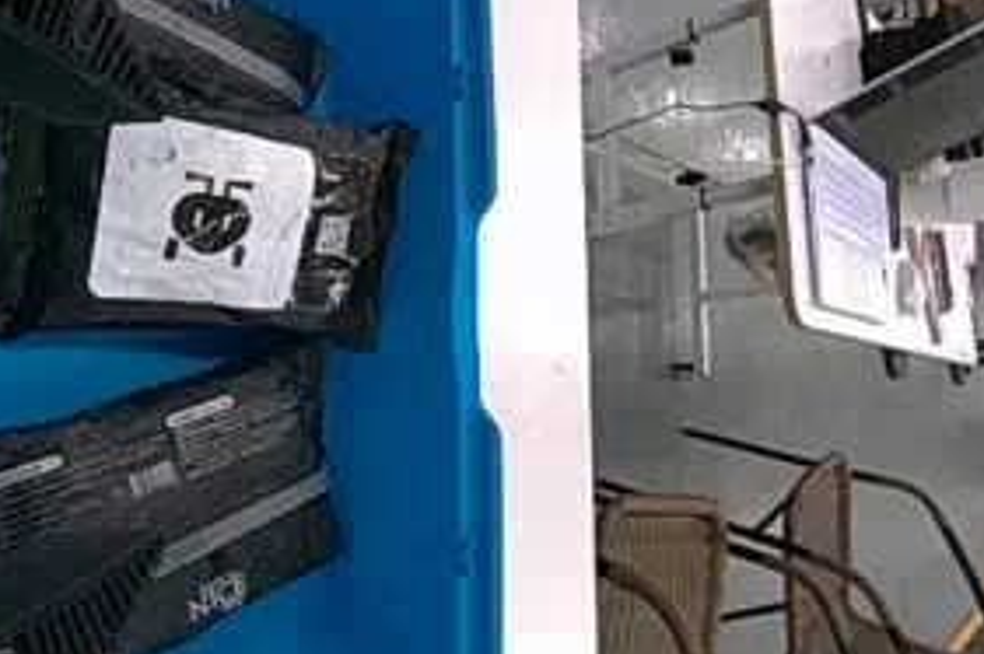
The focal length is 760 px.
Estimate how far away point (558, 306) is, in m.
0.46
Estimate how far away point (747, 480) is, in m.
2.50
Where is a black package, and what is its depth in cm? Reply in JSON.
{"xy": [208, 222], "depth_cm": 23.9}
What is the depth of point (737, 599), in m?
2.42
